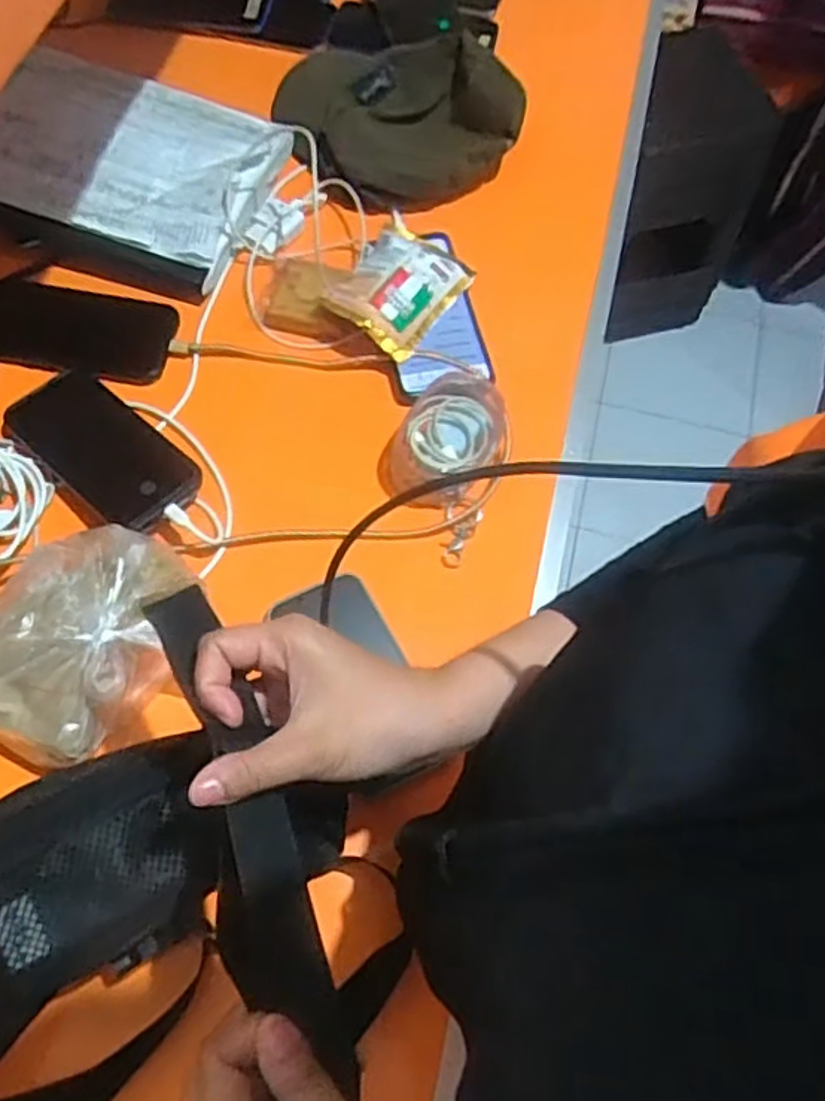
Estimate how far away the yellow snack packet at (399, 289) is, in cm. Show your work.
Opposite edges: (443, 245), (364, 335)
True size ≈ 9.8 cm
Apparent size = sqrt((443 - 364)^2 + (335 - 245)^2) = 120 px
Focal length ≈ 840 px
Depth = focal length * true size / apparent size = 840 * 9.8 / 120 = 68.6 cm
